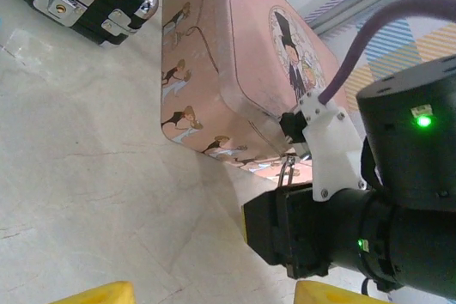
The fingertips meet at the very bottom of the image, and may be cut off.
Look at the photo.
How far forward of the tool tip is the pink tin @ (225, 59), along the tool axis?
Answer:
approx. 0.198 m
